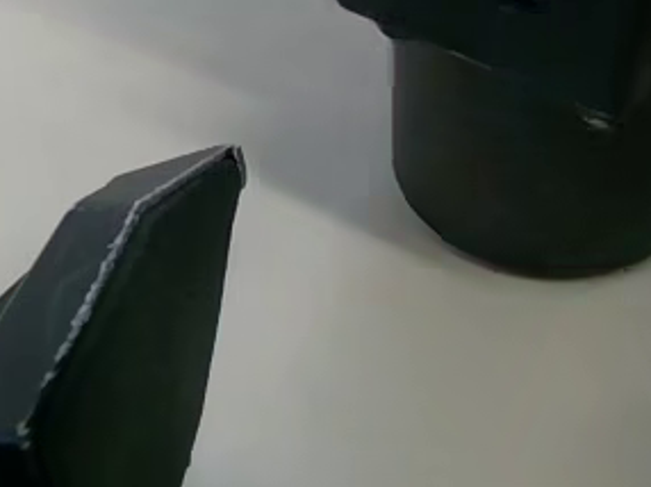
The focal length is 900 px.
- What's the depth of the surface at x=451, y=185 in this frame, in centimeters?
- 11.4 cm
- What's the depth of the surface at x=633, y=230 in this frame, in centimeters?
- 11.2 cm
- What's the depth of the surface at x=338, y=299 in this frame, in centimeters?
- 11.8 cm
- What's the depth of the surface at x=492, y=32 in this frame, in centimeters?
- 8.3 cm
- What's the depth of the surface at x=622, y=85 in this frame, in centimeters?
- 7.9 cm
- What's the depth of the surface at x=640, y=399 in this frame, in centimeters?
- 10.5 cm
